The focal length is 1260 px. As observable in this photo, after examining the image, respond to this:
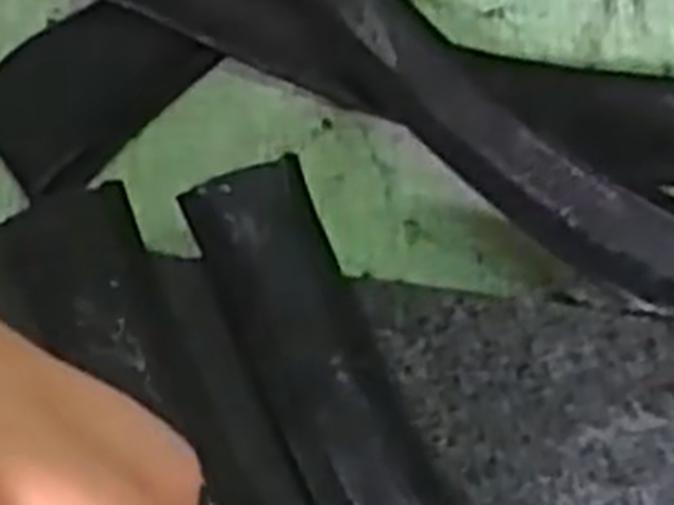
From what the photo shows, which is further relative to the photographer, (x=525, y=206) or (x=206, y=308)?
(x=525, y=206)

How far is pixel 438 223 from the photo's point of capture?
10.36 inches

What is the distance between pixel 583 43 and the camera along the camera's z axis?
0.946 ft

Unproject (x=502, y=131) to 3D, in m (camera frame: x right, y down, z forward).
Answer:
(0.032, -0.024, 0.254)

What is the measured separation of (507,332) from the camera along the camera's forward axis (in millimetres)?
229

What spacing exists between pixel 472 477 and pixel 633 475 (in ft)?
0.09

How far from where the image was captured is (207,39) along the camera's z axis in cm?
26.6

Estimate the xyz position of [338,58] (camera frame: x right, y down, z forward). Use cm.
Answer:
(0.0, -4.0, 26.5)

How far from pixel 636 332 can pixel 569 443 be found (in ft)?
0.08

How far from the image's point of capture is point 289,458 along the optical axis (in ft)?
0.69

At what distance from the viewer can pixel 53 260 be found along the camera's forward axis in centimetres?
21.9

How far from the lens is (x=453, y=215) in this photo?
0.26 meters

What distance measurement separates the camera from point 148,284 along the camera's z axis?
221 millimetres

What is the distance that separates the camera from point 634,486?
22.1 centimetres

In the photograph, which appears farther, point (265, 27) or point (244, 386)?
point (265, 27)

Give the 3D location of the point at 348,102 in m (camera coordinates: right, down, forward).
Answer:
(0.002, -0.032, 0.269)

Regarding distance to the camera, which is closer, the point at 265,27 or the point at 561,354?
the point at 561,354

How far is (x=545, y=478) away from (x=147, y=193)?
97mm

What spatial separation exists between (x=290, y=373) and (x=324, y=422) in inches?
0.41

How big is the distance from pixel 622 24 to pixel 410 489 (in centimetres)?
13.2

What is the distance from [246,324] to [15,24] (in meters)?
0.09
